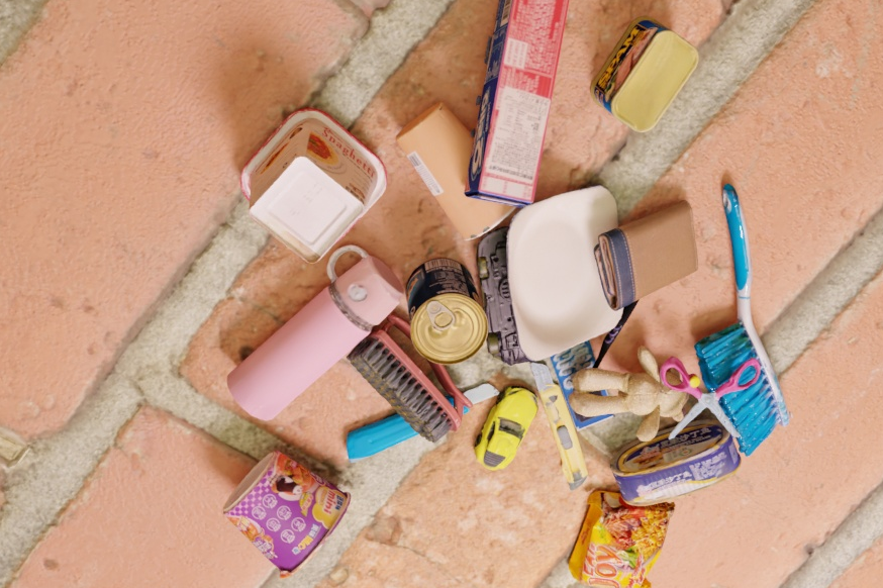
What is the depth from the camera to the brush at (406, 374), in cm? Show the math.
Edges: (369, 332), (459, 426)
Real span across the view: about 13.9 cm
Span in pixels = sqrt((459 - 369)^2 + (426 - 332)^2) = 130 px
Focal length: about 930 px
Distance = focal length * real span / span in pixels = 930 * 13.9 / 130 = 99.4 cm
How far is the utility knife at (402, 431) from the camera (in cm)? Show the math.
Edges: (346, 448), (498, 390)
Real span across the view: about 18.3 cm
Span in pixels = sqrt((498 - 346)^2 + (448 - 390)^2) = 163 px
Distance = focal length * real span / span in pixels = 930 * 18.3 / 163 = 104.4 cm
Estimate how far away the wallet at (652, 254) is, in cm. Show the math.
Edges: (599, 275), (694, 234)
Real span across the view: about 11.1 cm
Span in pixels = sqrt((694 - 599)^2 + (275 - 234)^2) = 103 px
Distance = focal length * real span / span in pixels = 930 * 11.1 / 103 = 100.2 cm
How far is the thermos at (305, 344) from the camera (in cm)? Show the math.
Edges: (240, 407), (385, 263)
Real span across the view: about 21.1 cm
Span in pixels = sqrt((385 - 240)^2 + (407 - 263)^2) = 204 px
Distance = focal length * real span / span in pixels = 930 * 21.1 / 204 = 96.2 cm
